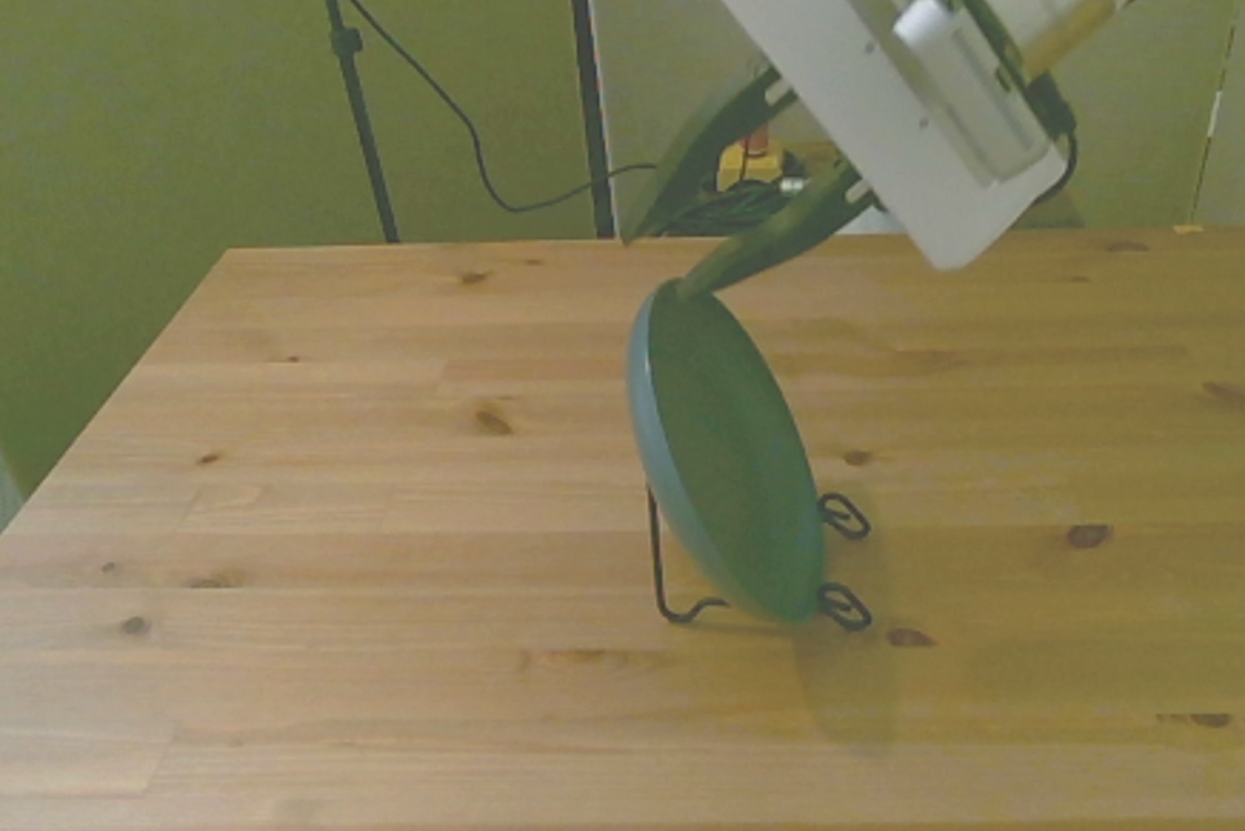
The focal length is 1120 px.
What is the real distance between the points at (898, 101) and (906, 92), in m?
0.005
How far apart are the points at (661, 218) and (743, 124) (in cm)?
5.5
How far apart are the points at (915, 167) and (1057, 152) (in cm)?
8.0
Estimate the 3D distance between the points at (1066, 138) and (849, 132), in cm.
11.5
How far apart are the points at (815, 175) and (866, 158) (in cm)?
2.9
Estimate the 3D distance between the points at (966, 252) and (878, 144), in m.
0.076
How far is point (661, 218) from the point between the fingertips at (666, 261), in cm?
2.9
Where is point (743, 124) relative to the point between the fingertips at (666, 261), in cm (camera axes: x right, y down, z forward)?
3.5, -5.7, -3.7
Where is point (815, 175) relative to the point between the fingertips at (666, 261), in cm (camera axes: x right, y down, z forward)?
6.8, -3.9, -0.4
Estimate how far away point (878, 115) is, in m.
0.484
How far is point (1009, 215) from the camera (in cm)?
52.4
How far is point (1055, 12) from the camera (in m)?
0.450
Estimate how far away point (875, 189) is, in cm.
51.1
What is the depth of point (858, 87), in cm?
47.5
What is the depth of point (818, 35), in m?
0.460
